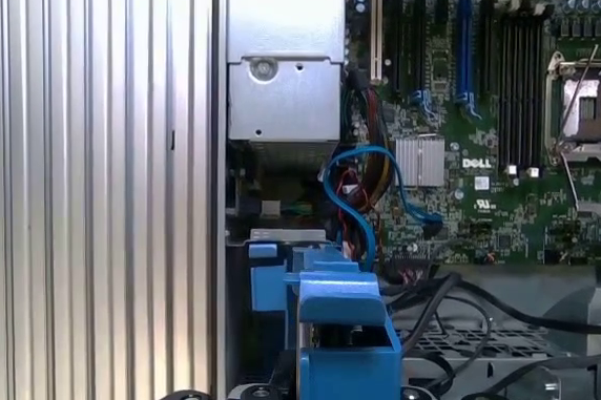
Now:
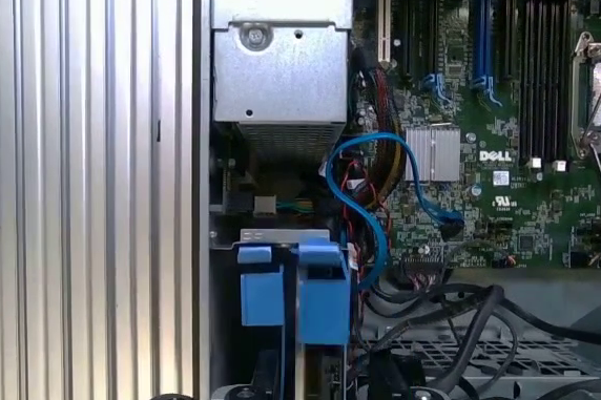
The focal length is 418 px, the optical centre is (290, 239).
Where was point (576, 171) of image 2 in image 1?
[548, 177]
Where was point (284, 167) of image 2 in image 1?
[286, 174]
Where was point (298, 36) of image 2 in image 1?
[299, 68]
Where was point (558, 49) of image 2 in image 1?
[532, 68]
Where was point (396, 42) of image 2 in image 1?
[387, 62]
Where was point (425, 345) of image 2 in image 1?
[413, 333]
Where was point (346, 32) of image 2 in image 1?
[339, 64]
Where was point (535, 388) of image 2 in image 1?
[505, 368]
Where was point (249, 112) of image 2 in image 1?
[258, 132]
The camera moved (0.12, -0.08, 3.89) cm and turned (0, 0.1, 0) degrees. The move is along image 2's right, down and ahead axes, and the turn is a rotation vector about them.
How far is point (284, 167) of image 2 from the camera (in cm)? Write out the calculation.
Match in image 1: (286, 174)
Lens distortion: small
With the camera's turn undone = (286, 174) rotated by (0, -0.1, 0) degrees = (285, 174)
Disparity in y = 174 - 167 = 7 px, too small to triangulate
Depth ≈ 32.3 cm
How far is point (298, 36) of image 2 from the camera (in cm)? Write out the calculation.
Match in image 1: (299, 68)
Lens distortion: small
With the camera's turn undone = (299, 68) rotated by (0, -0.1, 0) degrees = (298, 68)
Disparity in y = 68 - 36 = 32 px
Pixels from centre = 68 - 239 = -171 px
Depth = (focal length * move down - pixels from centre * move ahead) / disparity = (418 * (-0.08) - (-171) * 3.89) / 32 = (-33.44 - (-665.19)) / 32 = 631.75 / 32 = 19.7 cm
